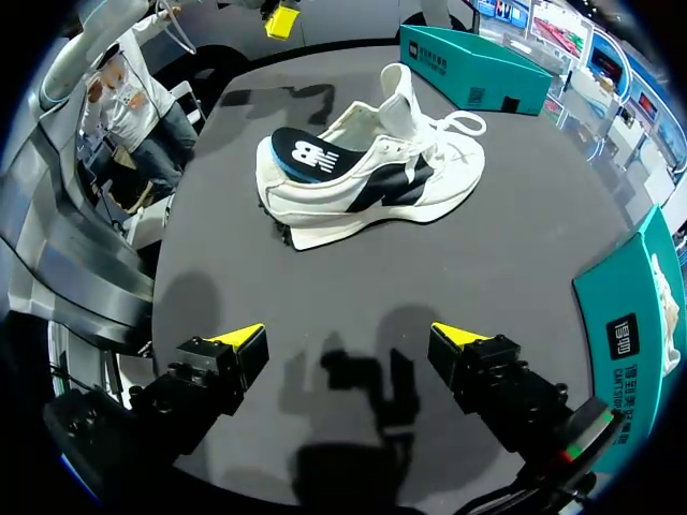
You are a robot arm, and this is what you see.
Please compute the straight-line distance between the sneaker at (370, 177) and point (415, 398). (Unit: inches) Format: JSON
Answer:
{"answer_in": 8.5}
Point (236, 208) closer than point (415, 398)? Format: JSON
Answer:
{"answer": false}
How far into the scene is point (173, 321), counting from the camera? (Unit: inches) Format: JSON
Answer:
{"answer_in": 9.3}
Point (173, 321) to point (331, 73), how far? (Unit: inches) Format: JSON
Answer:
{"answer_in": 27.7}
I want to know how far the sneaker at (370, 177) is from the camera. (Unit: inches) Format: JSON
Answer:
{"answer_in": 7.8}
Need the camera-distance difference: point (331, 73) minus point (484, 254). (Unit: inches) Format: JSON
Answer:
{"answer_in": 11.2}
I'm checking: point (400, 426) further than 4 inches from the camera? Format: JSON
Answer:
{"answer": true}
